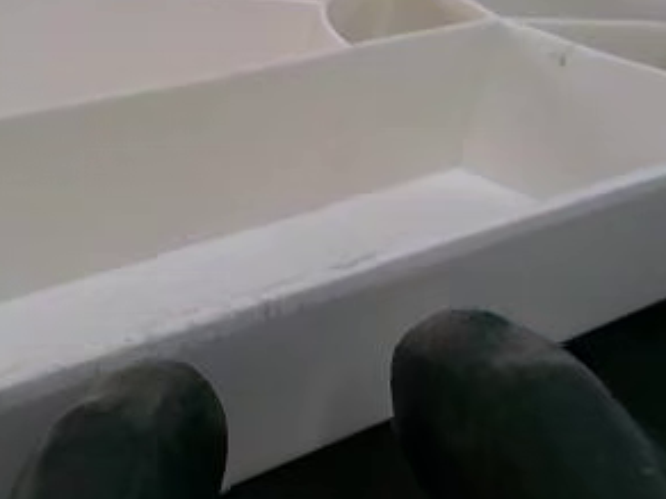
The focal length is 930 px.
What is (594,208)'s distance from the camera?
15.5 centimetres

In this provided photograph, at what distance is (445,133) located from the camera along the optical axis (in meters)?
0.192

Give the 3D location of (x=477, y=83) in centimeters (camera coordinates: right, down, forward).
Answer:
(2.9, -3.3, 19.2)

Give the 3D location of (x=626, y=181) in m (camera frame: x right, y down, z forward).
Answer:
(0.048, -0.011, 0.158)

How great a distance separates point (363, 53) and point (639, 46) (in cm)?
5.6

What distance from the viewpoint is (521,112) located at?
0.622ft

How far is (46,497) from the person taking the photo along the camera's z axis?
0.211 ft

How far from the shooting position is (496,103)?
192mm

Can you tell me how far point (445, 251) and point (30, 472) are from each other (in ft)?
0.234

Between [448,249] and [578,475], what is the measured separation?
0.205 ft

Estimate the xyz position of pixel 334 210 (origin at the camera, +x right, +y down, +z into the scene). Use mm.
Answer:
(0, -7, 175)

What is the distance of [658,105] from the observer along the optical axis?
174 mm

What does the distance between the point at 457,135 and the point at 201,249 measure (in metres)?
0.064

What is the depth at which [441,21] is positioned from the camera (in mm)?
189

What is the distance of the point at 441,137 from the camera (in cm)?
19.1

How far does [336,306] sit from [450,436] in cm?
3.8

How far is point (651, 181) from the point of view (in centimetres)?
15.9
